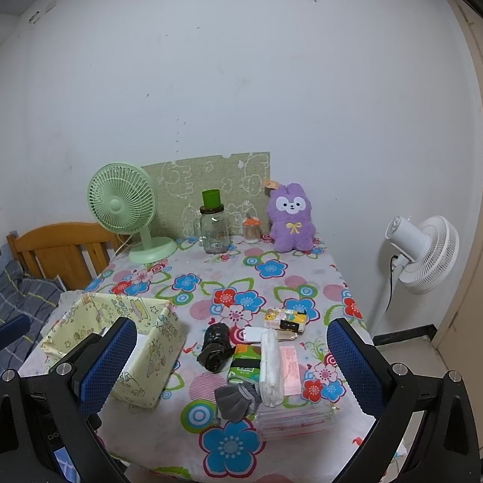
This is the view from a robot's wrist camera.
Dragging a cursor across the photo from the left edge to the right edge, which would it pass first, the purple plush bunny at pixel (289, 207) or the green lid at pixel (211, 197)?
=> The green lid
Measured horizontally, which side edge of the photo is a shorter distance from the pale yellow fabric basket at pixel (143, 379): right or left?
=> Left
